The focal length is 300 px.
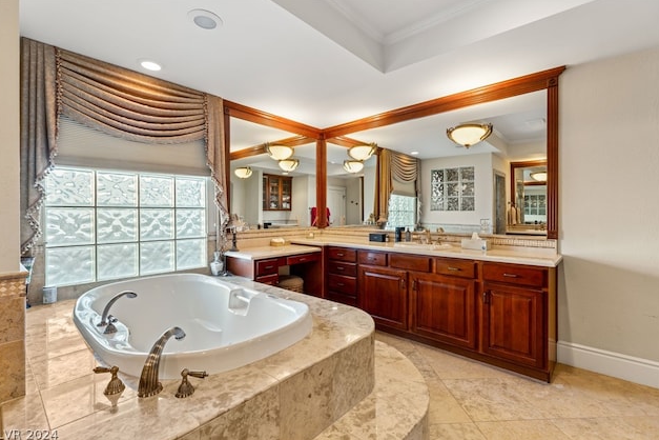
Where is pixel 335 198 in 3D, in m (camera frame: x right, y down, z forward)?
(0.09, -0.30, 4.24)

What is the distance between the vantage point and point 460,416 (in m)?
1.83

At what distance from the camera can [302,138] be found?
13.4 ft

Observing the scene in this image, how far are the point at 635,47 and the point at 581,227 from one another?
1.33 m

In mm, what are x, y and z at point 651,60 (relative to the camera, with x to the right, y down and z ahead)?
(2302, -1140, 2175)

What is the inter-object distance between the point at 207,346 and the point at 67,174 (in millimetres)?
1720

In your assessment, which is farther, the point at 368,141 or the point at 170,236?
the point at 368,141

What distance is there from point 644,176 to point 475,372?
1895 millimetres

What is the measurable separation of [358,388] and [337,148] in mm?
3288

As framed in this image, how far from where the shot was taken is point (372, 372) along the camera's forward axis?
154cm

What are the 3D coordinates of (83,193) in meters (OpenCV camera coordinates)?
(-1.96, -0.21, 2.42)

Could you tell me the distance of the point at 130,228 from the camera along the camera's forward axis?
2.67 m

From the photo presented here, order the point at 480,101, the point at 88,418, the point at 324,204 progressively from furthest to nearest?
the point at 324,204
the point at 480,101
the point at 88,418

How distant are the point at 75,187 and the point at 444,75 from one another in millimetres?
3133

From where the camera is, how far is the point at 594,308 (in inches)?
94.0

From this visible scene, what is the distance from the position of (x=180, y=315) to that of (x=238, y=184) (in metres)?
1.50

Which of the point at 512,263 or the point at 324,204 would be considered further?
the point at 324,204

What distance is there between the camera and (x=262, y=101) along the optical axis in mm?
3204

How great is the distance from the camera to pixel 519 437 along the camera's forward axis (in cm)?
166

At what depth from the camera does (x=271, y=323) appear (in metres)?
1.95

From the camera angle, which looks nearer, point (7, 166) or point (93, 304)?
point (7, 166)

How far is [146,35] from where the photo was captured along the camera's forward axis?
2.04 metres

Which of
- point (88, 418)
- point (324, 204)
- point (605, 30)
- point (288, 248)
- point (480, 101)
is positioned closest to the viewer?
point (88, 418)
